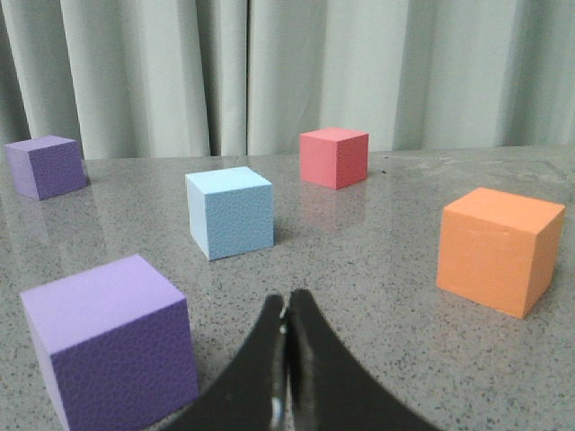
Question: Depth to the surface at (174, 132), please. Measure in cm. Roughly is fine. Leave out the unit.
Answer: 69

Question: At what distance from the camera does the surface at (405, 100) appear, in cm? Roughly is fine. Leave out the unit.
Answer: 69

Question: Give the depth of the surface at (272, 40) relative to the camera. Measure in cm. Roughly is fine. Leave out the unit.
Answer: 64

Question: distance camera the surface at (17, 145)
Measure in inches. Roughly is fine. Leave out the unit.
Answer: 21

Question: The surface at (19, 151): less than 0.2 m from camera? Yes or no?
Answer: no

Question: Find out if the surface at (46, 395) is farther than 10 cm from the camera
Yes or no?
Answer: yes

